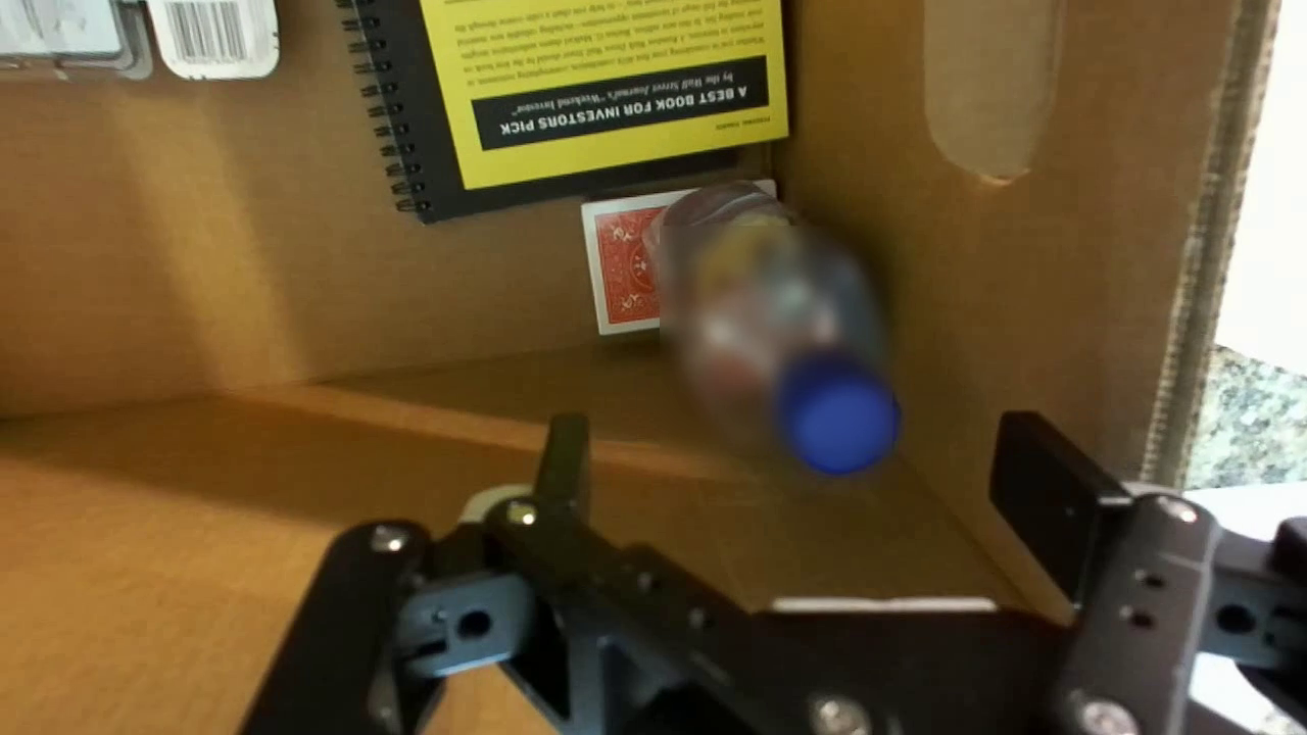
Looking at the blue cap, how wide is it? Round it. 3 centimetres.
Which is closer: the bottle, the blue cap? The blue cap.
